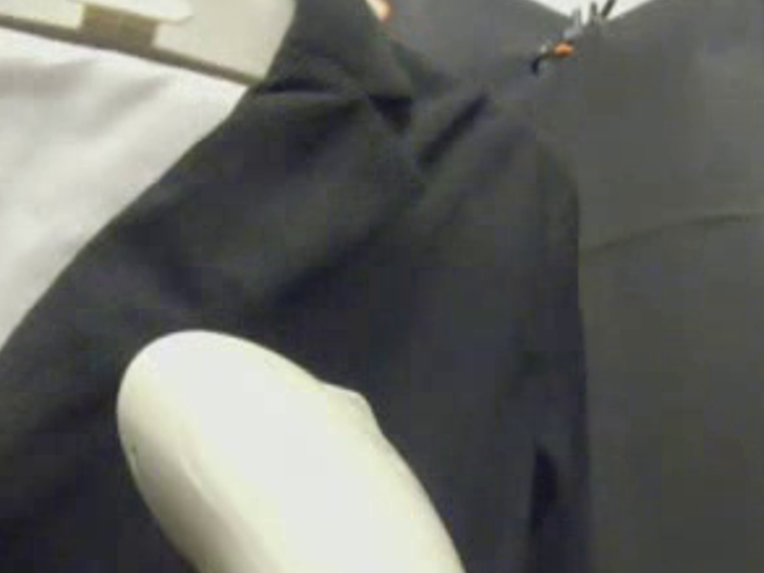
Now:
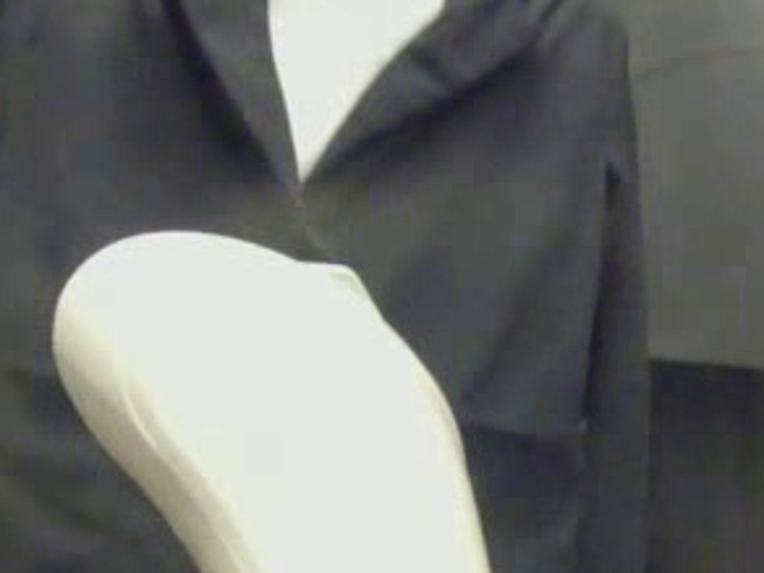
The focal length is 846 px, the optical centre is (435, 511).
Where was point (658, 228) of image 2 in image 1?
[594, 472]
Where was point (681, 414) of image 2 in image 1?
out of view
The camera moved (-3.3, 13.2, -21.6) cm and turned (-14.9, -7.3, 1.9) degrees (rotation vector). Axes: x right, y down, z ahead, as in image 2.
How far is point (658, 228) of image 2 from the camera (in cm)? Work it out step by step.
Match in image 1: (594, 472)
Lens distortion: too large to triangulate
Estimated depth ≈ 79.0 cm
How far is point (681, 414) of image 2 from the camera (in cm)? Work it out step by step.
Match in image 1: out of view, so can't triangulate
Estimated depth ≈ 79.7 cm
